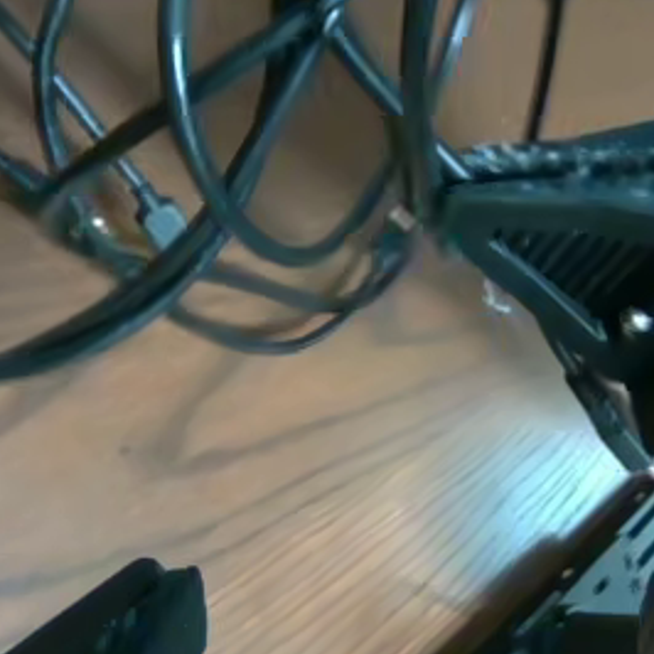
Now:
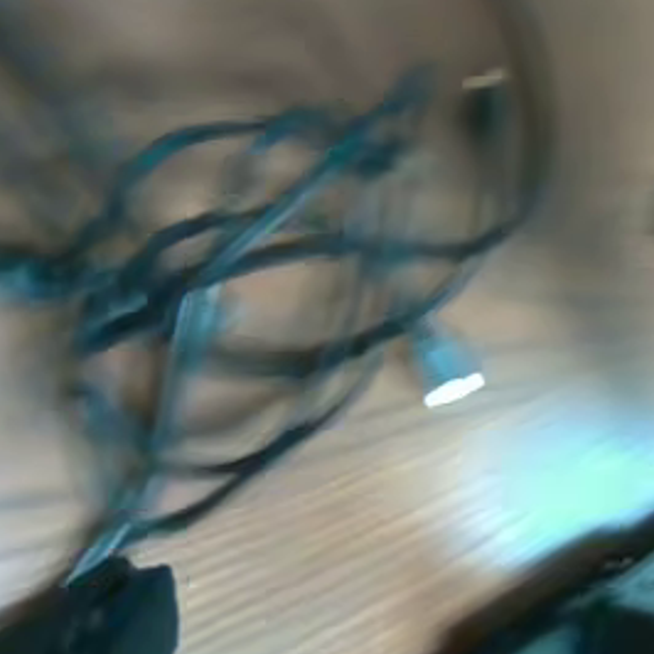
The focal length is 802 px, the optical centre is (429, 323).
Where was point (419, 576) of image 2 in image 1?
[365, 635]
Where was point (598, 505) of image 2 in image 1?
[532, 521]
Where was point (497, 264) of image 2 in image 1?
[373, 316]
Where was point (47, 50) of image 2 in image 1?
out of view
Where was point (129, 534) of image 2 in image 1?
out of view
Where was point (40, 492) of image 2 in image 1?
out of view
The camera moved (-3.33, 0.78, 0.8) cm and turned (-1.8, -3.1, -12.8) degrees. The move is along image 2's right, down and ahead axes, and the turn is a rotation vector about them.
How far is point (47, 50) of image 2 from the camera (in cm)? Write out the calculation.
Match in image 1: out of view, so can't triangulate
Depth by eye ≈ 24.7 cm
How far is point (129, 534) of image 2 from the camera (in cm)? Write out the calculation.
Match in image 1: out of view, so can't triangulate
Depth by eye ≈ 26.6 cm
